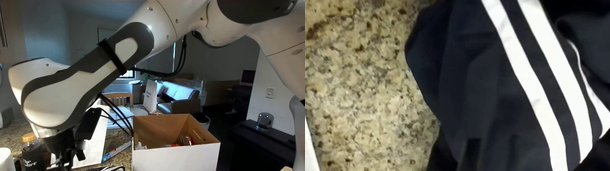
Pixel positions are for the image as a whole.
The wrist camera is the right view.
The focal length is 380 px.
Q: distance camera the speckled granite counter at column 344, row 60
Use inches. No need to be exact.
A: 18
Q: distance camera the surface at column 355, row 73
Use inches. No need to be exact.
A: 18
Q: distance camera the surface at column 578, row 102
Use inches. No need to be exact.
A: 9
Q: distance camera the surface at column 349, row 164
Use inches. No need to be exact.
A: 18
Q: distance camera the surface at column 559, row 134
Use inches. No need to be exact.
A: 9
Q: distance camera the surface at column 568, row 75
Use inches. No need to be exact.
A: 9
